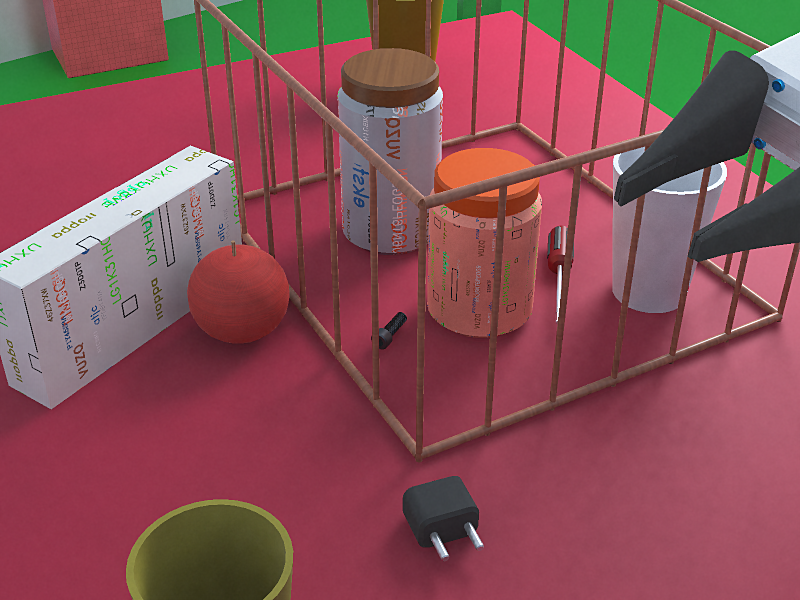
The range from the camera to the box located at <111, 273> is 65.6 centimetres.
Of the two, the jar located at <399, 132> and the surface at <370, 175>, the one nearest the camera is the surface at <370, 175>.
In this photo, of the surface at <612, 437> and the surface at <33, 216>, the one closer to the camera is the surface at <612, 437>.
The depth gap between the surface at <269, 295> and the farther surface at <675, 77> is 243.0 centimetres.
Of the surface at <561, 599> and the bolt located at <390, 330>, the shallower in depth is the surface at <561, 599>.
